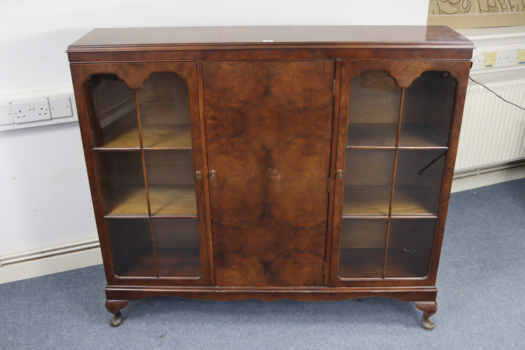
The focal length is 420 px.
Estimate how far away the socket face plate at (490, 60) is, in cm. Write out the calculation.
Edges: (489, 52), (489, 68)
Physical size ~ 8.2 cm
Size in pixels = 68 - 52 = 16 px
Distance from the camera = focal length * physical size / size in pixels = 420 * 8.2 / 16 = 215.2 cm
